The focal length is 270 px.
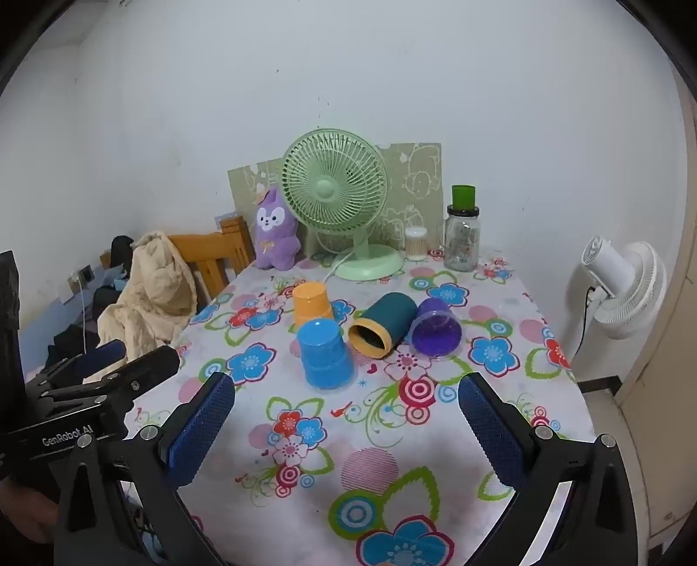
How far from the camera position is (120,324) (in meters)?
0.54

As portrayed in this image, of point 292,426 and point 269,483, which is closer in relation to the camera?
point 269,483

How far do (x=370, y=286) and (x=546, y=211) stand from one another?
54.3cm

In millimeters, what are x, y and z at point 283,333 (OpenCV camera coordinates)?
(-111, 63, 459)

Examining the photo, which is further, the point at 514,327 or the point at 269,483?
the point at 514,327

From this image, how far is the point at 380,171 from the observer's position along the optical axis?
17.09 inches

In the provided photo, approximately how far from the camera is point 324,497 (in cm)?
21.2

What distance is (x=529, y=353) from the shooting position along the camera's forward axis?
0.33 m

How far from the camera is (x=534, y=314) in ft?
1.31

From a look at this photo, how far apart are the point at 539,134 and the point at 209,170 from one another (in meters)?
0.95

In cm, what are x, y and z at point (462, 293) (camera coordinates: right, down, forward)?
(22.8, -1.0, 48.9)

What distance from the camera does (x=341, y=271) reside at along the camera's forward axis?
61.7 cm

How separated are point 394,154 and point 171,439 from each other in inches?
26.86

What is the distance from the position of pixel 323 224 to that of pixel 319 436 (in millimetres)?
390

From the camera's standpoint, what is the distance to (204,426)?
0.08 metres

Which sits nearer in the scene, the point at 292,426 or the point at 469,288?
the point at 292,426

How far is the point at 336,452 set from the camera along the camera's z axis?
25.8 cm

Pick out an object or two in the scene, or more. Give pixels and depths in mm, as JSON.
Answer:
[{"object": "orange cup", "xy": [310, 304], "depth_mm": 399}, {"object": "blue cup", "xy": [325, 357], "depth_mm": 312}, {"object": "purple cup", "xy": [436, 327], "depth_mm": 360}]
